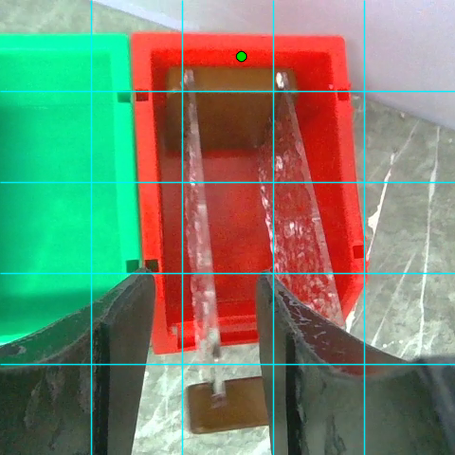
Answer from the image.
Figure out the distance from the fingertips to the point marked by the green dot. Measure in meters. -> I estimate 0.135 metres.
